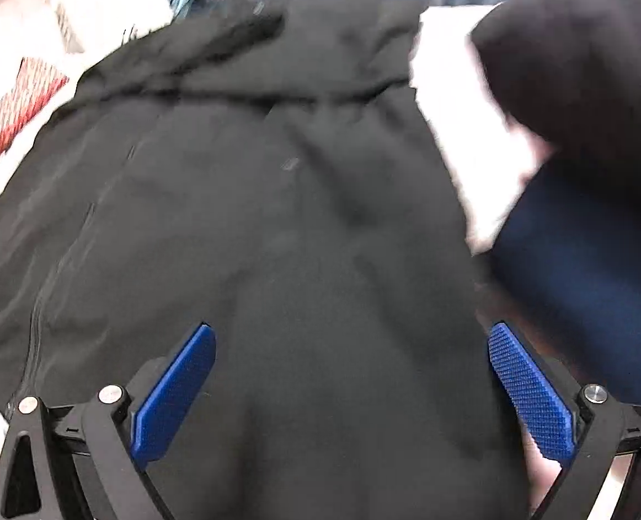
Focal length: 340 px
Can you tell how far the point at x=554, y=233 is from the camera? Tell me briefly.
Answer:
I'd estimate 103 millimetres.
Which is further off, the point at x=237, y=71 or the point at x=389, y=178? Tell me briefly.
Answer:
The point at x=237, y=71 is further.
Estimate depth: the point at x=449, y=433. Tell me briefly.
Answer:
Around 122 millimetres.
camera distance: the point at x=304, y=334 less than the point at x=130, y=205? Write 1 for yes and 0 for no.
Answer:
1
